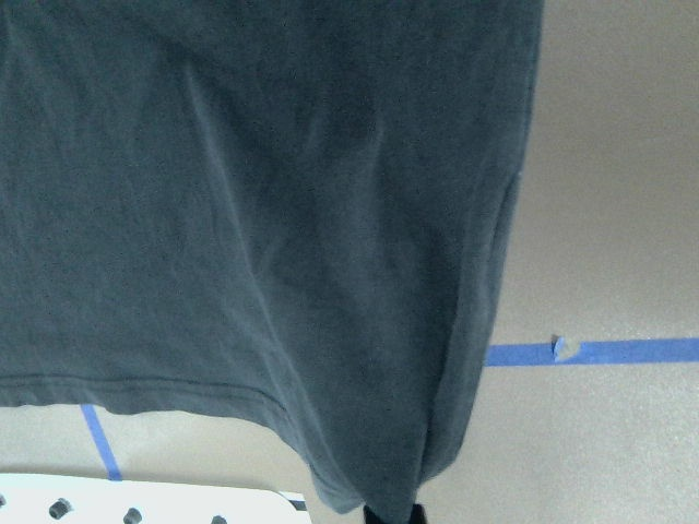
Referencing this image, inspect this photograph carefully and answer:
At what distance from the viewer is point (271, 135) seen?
20.7cm

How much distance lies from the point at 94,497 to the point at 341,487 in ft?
0.67

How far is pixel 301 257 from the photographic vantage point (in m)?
0.21

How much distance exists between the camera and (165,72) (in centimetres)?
21.4

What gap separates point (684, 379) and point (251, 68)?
0.21 metres

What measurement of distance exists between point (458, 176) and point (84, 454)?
28.8 centimetres

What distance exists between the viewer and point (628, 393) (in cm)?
20.2

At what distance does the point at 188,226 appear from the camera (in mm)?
237

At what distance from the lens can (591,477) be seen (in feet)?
0.72

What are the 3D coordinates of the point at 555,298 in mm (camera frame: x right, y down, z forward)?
(80, 15, 198)

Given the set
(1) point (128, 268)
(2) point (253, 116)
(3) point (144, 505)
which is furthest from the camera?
(3) point (144, 505)

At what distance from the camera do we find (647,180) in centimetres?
17.6

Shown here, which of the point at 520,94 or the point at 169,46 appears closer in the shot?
the point at 520,94

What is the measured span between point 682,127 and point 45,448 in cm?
38.6

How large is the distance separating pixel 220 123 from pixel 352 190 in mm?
62

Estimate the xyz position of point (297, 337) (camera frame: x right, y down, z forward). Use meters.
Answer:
(-0.022, 0.032, 0.210)

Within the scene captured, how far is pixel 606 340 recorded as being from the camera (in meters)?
0.20

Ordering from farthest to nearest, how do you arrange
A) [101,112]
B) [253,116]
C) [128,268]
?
[128,268] > [101,112] > [253,116]

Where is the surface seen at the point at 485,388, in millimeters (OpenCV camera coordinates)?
(58, 55, 219)

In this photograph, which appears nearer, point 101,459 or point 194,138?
point 194,138

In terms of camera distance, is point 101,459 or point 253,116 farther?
point 101,459

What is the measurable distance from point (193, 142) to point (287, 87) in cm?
5.1

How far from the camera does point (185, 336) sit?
258 millimetres
